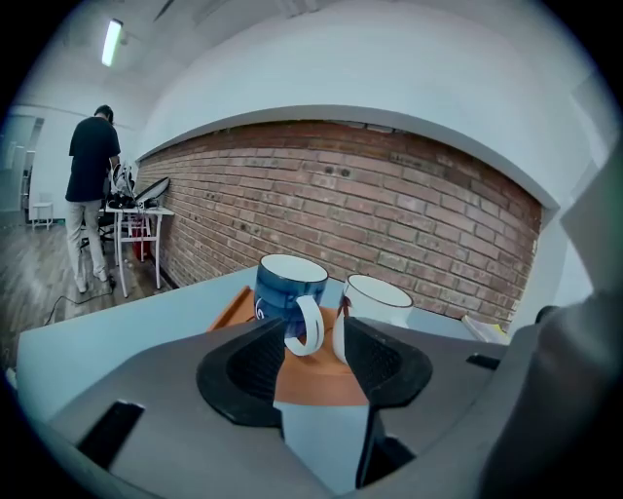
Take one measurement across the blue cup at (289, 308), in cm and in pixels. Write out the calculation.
Real size ~ 9.8 cm
Endpoints: (287, 345), (292, 257)
Size in pixels = sqrt((292 - 287)**2 + (345 - 257)**2) = 88 px
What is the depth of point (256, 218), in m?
0.700
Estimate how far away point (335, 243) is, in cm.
58.6
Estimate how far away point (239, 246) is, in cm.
75.0
